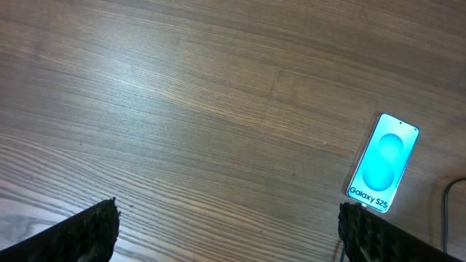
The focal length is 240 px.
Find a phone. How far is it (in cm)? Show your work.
Location: (384, 159)
Edge pixels: (362, 153), (403, 171)
Size in pixels = √((403 - 362)² + (171 - 153)²) = 45 px
Physical size ≈ 7.1 cm
Depth = focal length × physical size / size in pixels = 240 × 7.1 / 45 = 37.9 cm
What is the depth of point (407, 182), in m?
0.377
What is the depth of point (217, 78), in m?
0.375
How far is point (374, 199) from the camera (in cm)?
36.9
